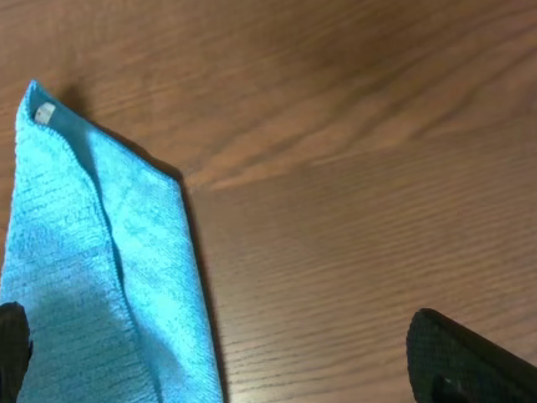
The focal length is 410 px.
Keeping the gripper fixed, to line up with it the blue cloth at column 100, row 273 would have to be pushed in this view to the right.
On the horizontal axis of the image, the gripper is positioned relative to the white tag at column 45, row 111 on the right.
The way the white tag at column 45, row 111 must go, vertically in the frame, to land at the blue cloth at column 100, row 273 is down.
